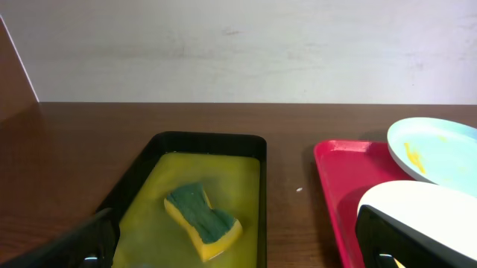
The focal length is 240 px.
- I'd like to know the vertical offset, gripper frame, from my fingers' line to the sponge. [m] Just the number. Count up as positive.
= -0.132
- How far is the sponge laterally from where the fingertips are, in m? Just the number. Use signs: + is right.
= -0.028
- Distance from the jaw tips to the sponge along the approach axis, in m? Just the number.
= 0.119
